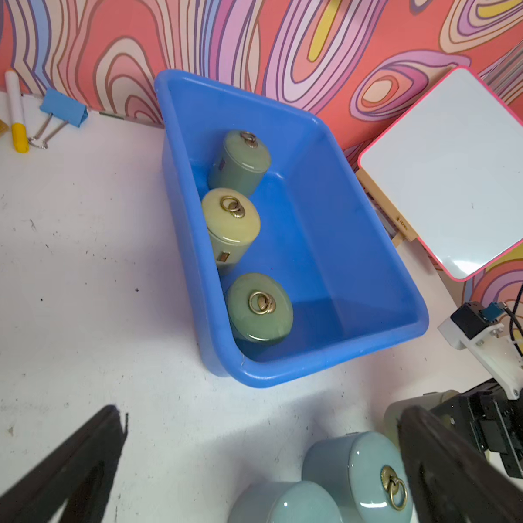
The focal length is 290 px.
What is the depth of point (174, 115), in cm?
34.4
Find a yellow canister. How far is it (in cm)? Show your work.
Position in the image: (231, 215)
Edge pixels: (224, 188), (241, 256)
Apparent span = √((241 − 224)² + (256 − 188)²) = 70 px
Actual span ≈ 8.2 cm
Depth = focal length × actual span / apparent span = 290 × 8.2 / 70 = 34.0 cm
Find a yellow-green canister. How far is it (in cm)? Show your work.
Position in the image: (242, 164)
Edge pixels: (220, 156), (264, 175)
Apparent span = √((264 − 220)² + (175 − 156)²) = 48 px
Actual span ≈ 7.0 cm
Depth = focal length × actual span / apparent span = 290 × 7.0 / 48 = 42.3 cm
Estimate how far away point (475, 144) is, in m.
0.610
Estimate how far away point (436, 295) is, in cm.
66.0
